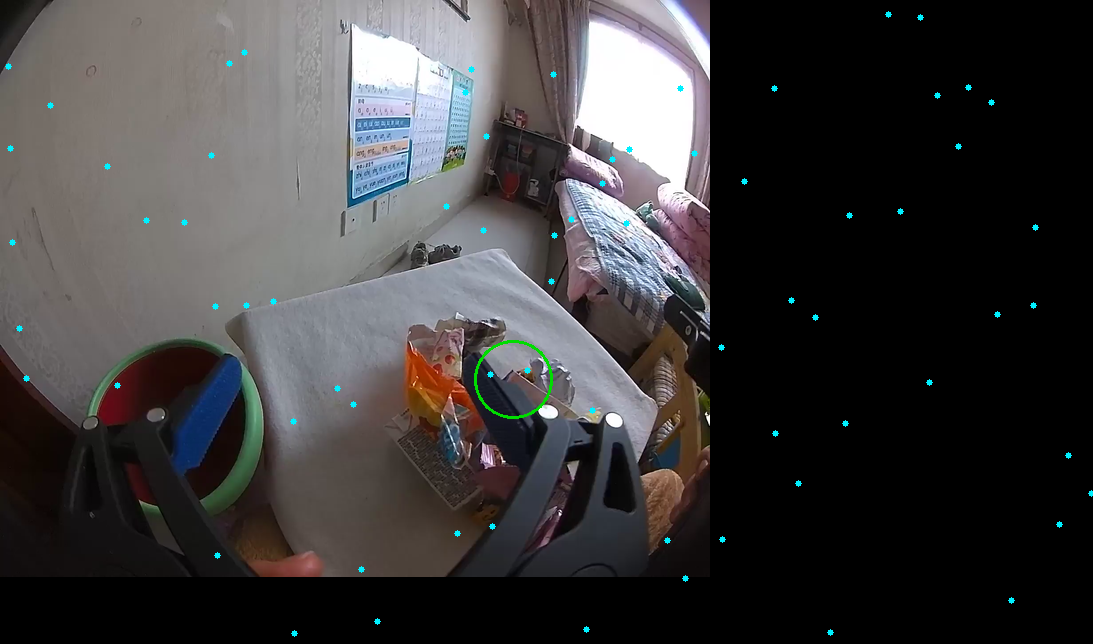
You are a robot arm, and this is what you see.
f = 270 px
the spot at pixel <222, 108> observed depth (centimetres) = 41
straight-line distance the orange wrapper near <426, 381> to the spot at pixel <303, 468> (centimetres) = 16
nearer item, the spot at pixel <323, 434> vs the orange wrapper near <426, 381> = orange wrapper near <426, 381>
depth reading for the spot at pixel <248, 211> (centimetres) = 58
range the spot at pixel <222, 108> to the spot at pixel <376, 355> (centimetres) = 52
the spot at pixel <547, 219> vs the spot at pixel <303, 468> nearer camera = spot at pixel <303, 468>
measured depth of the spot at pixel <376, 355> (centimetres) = 35
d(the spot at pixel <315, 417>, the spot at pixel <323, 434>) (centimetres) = 2
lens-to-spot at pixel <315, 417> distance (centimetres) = 28
